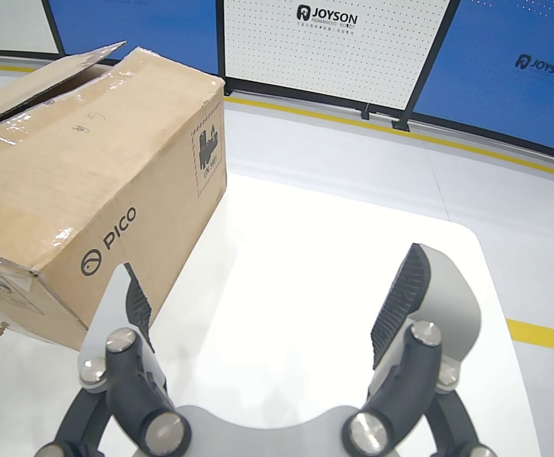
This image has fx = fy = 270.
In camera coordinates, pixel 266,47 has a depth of two hundred twelve centimetres.
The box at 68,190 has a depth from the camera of nineteen centimetres.
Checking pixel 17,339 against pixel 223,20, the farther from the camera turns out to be pixel 223,20.
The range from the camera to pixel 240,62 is two hundred twenty-three centimetres.
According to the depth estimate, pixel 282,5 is one hundred ninety-one centimetres from the camera.
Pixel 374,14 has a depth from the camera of one hundred eighty-four centimetres.
